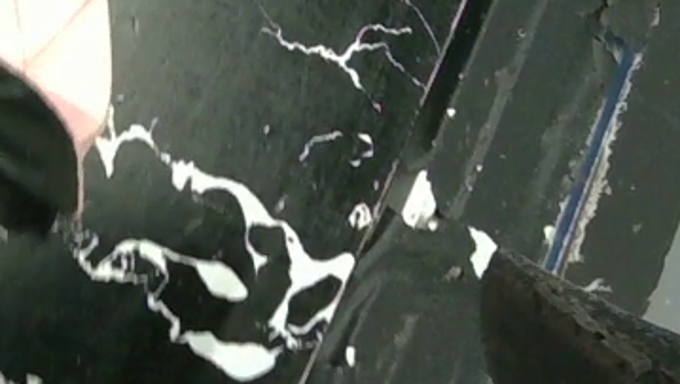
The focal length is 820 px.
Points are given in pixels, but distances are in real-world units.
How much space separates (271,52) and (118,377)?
81 millimetres

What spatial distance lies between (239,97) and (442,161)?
6.8cm

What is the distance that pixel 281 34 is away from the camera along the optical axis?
0.624 ft

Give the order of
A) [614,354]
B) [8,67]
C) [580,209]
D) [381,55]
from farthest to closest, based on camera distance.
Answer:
[580,209] > [381,55] > [8,67] > [614,354]

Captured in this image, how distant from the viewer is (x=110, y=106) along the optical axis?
166 mm

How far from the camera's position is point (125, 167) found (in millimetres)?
170

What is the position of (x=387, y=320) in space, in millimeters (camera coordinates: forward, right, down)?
(223, 12, 34)

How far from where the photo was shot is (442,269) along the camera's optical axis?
234 millimetres

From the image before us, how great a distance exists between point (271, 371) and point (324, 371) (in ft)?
0.056

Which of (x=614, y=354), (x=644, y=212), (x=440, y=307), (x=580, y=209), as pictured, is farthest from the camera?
(x=644, y=212)

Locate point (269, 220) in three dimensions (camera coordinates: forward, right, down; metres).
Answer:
(0.195, -0.017, 0.007)

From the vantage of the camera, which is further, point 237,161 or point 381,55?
point 381,55

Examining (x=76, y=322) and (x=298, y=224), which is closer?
(x=76, y=322)

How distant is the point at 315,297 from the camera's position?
0.677ft

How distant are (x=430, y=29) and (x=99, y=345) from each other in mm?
117

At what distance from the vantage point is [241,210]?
7.46 inches

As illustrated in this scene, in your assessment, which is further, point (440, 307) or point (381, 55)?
point (440, 307)

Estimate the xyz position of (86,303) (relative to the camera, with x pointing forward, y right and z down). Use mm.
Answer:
(168, -53, 24)

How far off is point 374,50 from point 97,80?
0.249 ft

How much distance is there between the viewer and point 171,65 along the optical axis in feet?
0.569

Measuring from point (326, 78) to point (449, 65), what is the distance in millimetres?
42

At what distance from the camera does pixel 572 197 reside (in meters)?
0.265

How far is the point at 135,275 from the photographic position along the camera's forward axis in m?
0.174
